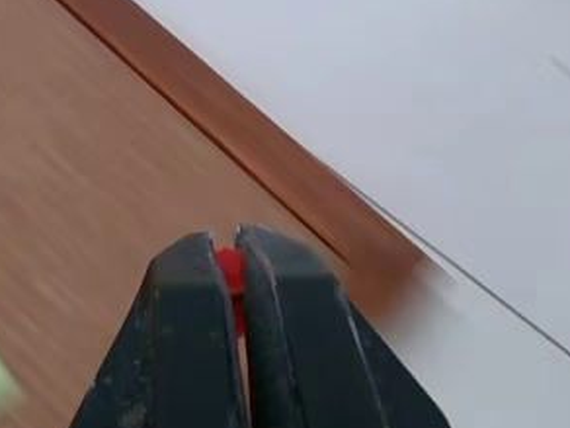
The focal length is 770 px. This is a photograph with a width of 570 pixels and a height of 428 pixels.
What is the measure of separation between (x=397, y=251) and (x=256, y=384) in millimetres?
129

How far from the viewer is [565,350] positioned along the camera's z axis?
221mm

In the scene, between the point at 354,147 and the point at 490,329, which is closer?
the point at 490,329

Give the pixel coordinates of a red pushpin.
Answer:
(229,276)

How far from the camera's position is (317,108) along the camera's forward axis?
24.0 centimetres

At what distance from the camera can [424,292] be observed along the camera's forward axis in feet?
0.70

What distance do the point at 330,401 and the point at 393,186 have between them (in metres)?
0.17

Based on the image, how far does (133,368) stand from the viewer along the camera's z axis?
0.07 m

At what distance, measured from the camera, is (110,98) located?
0.662ft

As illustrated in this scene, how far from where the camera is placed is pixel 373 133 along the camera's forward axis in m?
0.24

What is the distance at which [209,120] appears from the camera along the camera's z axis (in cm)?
20.8

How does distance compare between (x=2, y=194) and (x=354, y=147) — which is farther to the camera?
(x=354, y=147)

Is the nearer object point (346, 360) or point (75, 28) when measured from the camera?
point (346, 360)

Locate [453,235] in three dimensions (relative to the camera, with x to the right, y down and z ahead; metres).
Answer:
(0.047, 0.006, 0.229)

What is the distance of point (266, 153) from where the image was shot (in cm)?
20.8

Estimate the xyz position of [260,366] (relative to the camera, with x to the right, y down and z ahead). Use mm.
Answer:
(-3, 15, 76)

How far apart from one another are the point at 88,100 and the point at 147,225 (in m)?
0.04

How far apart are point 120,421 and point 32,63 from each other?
0.510ft
